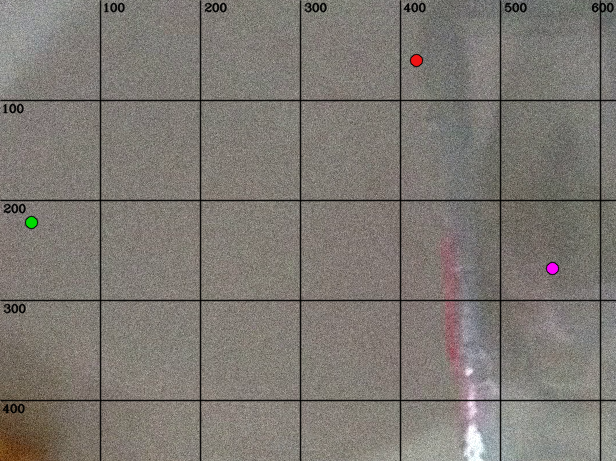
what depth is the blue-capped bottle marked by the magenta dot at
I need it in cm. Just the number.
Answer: 19.3
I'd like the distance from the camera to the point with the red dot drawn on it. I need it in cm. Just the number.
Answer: 23.9
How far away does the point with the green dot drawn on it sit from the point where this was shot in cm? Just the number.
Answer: 27.6
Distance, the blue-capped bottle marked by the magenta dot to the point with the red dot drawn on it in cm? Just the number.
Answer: 7.3
